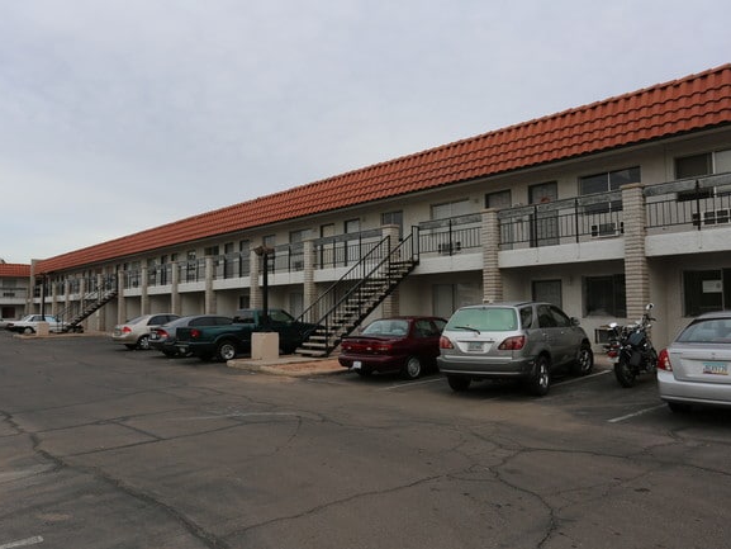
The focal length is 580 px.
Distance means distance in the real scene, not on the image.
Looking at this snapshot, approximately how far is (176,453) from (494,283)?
1167 cm

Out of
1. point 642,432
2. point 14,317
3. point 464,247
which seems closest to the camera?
point 642,432

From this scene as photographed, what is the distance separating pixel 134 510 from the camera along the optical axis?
479cm

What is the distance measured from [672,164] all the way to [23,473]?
1531cm

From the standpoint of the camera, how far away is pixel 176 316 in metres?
25.6

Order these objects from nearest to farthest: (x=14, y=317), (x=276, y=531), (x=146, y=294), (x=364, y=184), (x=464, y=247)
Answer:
1. (x=276, y=531)
2. (x=464, y=247)
3. (x=364, y=184)
4. (x=146, y=294)
5. (x=14, y=317)

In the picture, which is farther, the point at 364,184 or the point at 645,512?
the point at 364,184

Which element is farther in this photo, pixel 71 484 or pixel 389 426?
pixel 389 426

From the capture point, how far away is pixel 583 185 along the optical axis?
16.7m

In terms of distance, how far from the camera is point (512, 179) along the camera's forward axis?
713 inches

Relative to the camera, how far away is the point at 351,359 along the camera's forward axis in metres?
13.4

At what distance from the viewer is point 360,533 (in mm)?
4242

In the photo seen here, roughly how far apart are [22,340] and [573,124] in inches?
1303

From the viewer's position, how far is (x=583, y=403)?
9676mm

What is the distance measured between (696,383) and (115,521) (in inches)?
278

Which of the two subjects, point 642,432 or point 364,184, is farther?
point 364,184

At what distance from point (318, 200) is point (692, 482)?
20.8 metres

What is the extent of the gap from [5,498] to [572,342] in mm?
10188

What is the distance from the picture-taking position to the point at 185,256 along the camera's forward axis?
36612 mm

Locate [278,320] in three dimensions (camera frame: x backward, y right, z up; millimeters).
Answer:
(-20012, -3041, -1585)

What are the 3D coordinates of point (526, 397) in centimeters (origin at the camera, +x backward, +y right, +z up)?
(-1046, 292, -223)

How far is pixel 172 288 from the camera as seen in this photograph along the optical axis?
3411 cm

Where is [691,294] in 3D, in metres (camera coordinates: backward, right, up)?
(-14.49, 8.19, -0.51)
